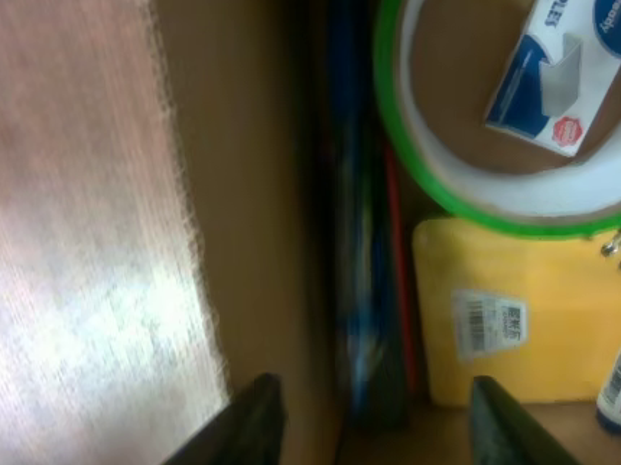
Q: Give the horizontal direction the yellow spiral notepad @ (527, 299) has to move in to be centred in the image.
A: left
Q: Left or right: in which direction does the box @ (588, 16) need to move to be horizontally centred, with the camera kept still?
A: left
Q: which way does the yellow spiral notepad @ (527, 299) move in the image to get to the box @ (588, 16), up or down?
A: up
